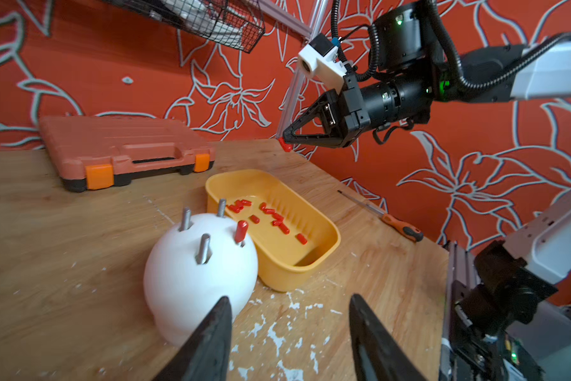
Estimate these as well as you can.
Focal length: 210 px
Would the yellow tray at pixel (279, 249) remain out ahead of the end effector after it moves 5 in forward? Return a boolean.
True
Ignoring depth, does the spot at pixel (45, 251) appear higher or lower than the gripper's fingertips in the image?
Higher
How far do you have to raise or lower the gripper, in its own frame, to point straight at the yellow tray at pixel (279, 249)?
Down 7.3 in
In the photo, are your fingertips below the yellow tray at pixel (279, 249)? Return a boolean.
True
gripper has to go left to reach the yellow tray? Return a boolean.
True
